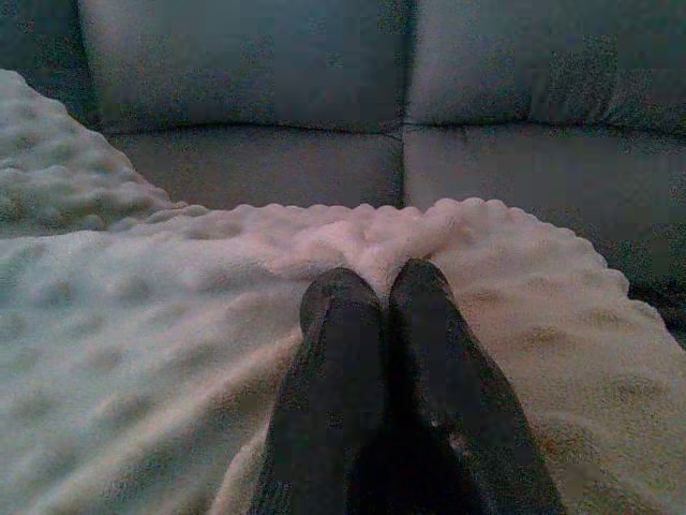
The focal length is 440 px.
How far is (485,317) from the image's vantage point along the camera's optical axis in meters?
0.113

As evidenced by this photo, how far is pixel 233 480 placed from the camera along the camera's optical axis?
75 mm

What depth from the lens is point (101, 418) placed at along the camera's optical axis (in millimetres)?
90

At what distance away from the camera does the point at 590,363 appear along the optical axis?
9.6 cm

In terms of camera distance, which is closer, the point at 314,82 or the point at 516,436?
the point at 516,436

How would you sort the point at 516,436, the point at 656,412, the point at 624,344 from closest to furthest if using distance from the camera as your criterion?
the point at 516,436 < the point at 656,412 < the point at 624,344

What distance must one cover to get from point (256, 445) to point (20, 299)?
0.302 feet

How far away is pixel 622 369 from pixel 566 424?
0.024 metres

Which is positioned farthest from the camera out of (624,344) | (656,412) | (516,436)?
(624,344)

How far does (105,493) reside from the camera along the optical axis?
0.248ft

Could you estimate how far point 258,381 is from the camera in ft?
0.294

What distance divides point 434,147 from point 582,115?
0.773 ft

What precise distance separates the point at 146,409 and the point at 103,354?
1.04 inches

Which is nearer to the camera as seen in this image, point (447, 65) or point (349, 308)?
point (349, 308)

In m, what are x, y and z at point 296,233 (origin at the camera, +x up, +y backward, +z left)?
(0.007, -0.144, 0.016)

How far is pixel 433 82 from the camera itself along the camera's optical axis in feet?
2.209

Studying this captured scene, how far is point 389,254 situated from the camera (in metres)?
0.102

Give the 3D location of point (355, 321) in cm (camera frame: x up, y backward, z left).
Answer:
(-1.1, -6.9, -0.2)

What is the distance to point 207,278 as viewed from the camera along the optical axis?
11.9 cm

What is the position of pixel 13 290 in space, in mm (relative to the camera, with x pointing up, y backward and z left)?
(-11, -126, 97)

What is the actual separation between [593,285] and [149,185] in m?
0.227

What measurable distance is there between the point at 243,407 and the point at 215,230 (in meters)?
0.095

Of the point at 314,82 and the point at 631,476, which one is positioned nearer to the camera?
the point at 631,476
